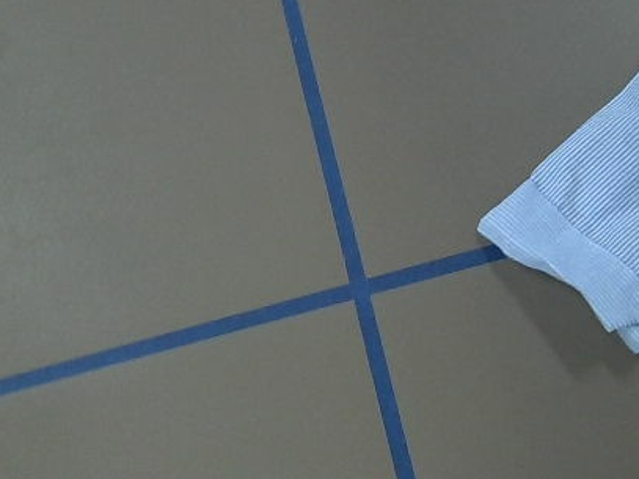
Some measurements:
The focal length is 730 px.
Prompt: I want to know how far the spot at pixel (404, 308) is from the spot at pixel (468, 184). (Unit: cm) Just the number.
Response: 8.3

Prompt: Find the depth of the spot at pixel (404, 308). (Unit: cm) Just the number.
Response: 41.8

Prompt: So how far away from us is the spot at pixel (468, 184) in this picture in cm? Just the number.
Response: 42.9

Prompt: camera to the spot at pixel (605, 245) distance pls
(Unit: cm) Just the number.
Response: 40.2

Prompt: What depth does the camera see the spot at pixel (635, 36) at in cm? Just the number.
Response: 43.3

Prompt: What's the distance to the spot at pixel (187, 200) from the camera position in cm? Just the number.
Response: 45.8

